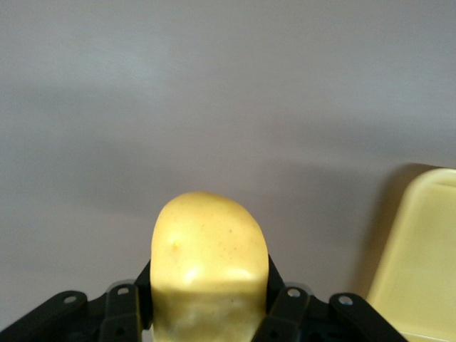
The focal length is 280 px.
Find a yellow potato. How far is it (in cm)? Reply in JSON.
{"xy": [209, 266], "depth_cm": 10.7}
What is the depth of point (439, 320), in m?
0.348
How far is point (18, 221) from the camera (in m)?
0.396
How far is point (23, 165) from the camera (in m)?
0.373
